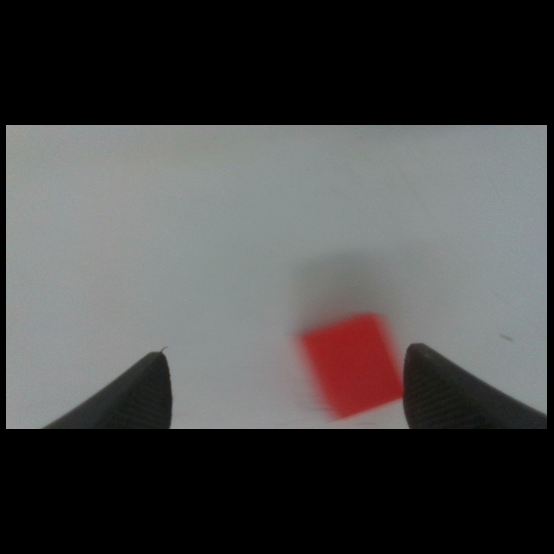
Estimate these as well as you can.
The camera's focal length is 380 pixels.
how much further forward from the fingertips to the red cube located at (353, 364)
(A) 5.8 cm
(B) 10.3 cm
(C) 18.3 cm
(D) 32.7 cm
B
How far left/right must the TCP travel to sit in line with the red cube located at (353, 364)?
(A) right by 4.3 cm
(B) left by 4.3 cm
A
